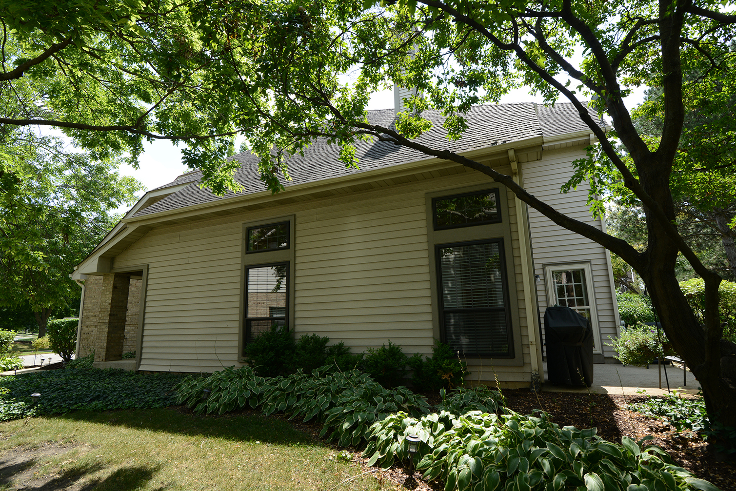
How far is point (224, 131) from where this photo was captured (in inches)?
265

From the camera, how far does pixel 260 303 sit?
26.0ft

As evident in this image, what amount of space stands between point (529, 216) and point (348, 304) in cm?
579

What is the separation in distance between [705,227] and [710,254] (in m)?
4.58

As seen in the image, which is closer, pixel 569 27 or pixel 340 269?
pixel 569 27

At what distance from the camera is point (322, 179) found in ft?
23.3

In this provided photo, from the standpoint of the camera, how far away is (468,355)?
5921 millimetres

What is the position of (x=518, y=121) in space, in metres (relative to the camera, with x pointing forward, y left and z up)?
(6.69, -2.86, 2.36)

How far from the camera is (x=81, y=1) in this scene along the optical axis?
3730 mm

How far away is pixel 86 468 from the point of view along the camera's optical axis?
393 cm

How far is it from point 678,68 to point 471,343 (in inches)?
175

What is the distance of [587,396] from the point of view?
17.1 ft

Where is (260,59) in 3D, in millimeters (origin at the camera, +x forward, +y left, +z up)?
(5043, 1503, 2617)

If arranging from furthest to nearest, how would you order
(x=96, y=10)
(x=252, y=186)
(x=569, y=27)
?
(x=252, y=186) > (x=569, y=27) > (x=96, y=10)

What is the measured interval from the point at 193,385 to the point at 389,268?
4141 mm

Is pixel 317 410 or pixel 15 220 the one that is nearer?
pixel 317 410

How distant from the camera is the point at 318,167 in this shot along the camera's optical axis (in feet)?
26.8

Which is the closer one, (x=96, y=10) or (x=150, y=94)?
(x=96, y=10)

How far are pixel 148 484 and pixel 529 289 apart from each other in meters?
5.44

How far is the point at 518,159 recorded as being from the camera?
6.01 meters

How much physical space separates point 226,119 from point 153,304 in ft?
18.7

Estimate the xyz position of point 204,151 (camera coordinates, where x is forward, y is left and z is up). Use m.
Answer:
(6.77, 3.07, 1.77)

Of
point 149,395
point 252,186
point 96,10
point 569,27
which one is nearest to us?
point 96,10
